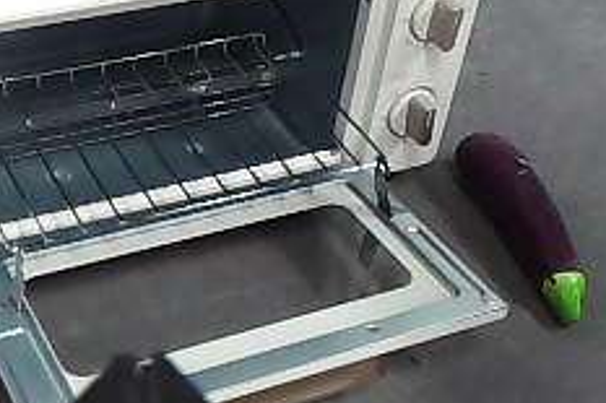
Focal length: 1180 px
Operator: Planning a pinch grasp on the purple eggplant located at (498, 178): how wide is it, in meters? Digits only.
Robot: 0.040
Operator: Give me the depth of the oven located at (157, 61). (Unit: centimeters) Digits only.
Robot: 85.7
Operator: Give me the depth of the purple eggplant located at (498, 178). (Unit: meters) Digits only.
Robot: 0.800
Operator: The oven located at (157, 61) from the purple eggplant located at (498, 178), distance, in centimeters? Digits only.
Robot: 25.1
